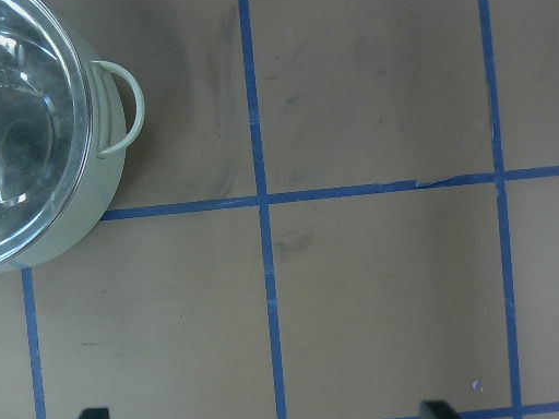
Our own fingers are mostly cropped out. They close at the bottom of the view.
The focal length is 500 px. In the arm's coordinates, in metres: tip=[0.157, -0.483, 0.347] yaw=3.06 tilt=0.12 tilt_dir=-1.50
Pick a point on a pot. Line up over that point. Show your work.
Pot: at (0, 140)
Going straight down, the gripper lands at: (242, 293)
Error right in the picture ~ -0.204 m
Error up in the picture ~ 0.142 m
Picture right, in the arm's axes = (cos(yaw), sin(yaw)) = (cos(3.06), sin(3.06)) = (-0.997, 0.082)
Picture up, in the arm's axes = (-sin(yaw), cos(yaw)) = (-0.082, -0.997)
Move = error right * picture right + error up * picture up = -0.204 * (-0.997, 0.082) + 0.142 * (-0.082, -0.997) = (0.192, -0.158) m
Goal = tip + move = (0.157, -0.483) + (0.192, -0.158) = (0.349, -0.641) m
Length of the move = sqrt(0.192**2 + (-0.158)**2) = 0.249 m
Already lined up (within 0.02 m)? 0.249 >= 0.02, so no
